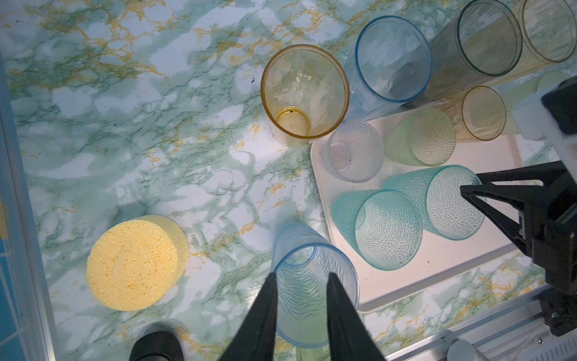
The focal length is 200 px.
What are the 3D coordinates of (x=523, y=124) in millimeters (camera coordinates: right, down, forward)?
(170, -30, 154)

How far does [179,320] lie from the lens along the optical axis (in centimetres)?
28.5

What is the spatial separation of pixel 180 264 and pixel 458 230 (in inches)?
13.52

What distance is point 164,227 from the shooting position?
26.1cm

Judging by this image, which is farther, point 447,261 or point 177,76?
point 447,261

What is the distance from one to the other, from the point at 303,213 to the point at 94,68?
0.36m

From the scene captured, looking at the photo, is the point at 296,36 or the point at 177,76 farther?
the point at 296,36

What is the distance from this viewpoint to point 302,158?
324mm

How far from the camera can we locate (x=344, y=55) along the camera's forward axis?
1.129 feet

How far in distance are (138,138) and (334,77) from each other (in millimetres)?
285

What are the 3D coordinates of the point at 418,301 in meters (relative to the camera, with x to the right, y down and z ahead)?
(0.196, 0.209, 0.338)

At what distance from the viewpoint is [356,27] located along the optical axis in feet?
1.15

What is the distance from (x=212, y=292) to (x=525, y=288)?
54.5 centimetres

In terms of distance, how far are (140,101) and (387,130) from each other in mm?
386

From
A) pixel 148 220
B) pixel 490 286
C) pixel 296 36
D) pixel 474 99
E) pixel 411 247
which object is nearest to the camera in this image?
pixel 411 247

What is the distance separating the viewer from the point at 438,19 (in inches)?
14.85

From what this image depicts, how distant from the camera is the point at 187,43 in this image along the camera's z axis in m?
0.31

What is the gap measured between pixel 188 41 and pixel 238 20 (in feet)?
0.28

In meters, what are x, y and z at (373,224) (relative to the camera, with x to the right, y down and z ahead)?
(0.076, 0.055, 0.212)

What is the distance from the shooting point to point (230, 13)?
318 mm

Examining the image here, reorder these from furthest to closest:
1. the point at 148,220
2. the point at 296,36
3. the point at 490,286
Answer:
the point at 490,286
the point at 296,36
the point at 148,220

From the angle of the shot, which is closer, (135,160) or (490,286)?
(135,160)

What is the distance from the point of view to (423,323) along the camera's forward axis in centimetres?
33.7
